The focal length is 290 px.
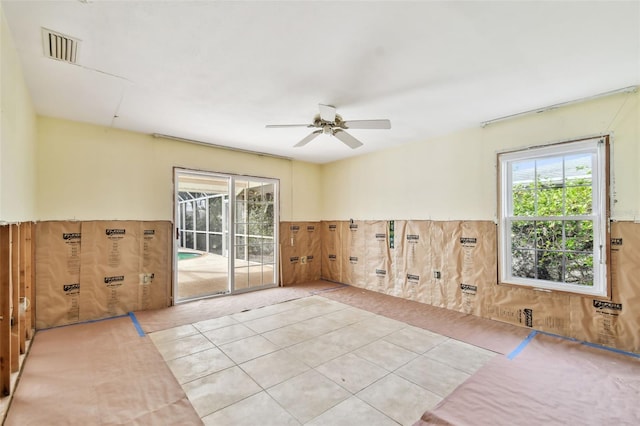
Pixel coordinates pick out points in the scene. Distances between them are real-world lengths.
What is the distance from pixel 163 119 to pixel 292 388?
139 inches

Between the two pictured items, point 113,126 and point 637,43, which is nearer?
point 637,43

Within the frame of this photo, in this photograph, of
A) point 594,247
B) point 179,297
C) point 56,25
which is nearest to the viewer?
point 56,25

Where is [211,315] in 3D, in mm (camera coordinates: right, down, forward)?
(-1565, 1478, 4129)

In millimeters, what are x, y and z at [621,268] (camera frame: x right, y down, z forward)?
(3133, 577, 2975)

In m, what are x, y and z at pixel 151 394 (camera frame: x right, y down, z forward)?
(-1.34, 1.45, 2.28)

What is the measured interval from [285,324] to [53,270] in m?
3.06

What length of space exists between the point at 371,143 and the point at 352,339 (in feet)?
10.3

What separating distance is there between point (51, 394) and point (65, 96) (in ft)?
9.46

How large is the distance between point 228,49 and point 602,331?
4608 mm

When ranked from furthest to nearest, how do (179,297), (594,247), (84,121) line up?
1. (179,297)
2. (84,121)
3. (594,247)

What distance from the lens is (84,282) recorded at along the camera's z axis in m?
3.87

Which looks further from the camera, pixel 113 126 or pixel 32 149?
pixel 113 126

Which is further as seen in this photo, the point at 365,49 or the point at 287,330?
the point at 287,330

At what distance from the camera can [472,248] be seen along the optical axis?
4109mm

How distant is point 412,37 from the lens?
2.12 meters

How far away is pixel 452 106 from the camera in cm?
336

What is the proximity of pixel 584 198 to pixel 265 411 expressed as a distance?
3968mm

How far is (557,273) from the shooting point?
11.4 ft

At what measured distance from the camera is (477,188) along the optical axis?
161 inches

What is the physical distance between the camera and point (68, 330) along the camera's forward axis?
11.6ft

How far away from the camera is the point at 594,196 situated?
10.4ft

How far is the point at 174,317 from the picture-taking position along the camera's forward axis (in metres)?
4.03
